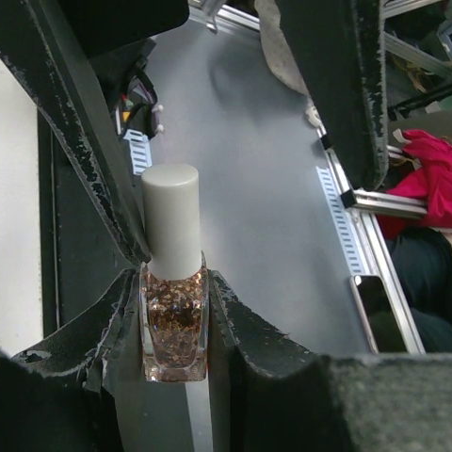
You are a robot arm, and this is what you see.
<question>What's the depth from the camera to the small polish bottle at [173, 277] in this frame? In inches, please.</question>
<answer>4.8 inches from the camera.</answer>
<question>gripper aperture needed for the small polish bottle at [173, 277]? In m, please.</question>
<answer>Maybe 0.020 metres.</answer>
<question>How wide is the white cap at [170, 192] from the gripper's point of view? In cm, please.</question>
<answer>I'd say 1.5 centimetres.</answer>
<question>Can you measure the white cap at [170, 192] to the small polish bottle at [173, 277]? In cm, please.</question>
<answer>Around 2.7 centimetres, point to point.</answer>
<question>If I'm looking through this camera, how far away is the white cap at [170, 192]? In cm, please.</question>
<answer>It's roughly 11.0 centimetres from the lens.</answer>
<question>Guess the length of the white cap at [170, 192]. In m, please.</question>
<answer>It comes to about 0.034 metres.</answer>
